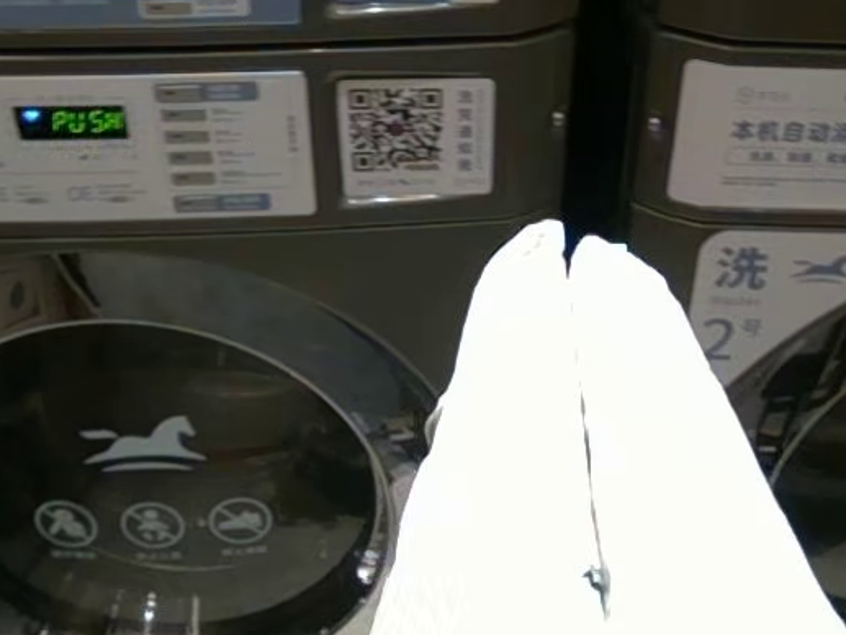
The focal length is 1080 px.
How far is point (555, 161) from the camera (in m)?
0.751
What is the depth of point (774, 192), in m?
0.741
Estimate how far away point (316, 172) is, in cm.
71.7
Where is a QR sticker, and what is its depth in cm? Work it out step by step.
Position in the image: (413, 121)
Edges: (341, 141), (491, 138)
Span in the image = √((491 - 341)² + (141 - 138)²) = 150 px
Actual span ≈ 9.9 cm
Distance = focal length · actual span / span in the image = 1080 · 9.9 / 150 = 71.3 cm
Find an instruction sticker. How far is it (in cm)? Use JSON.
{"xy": [799, 138], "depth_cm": 71.5}
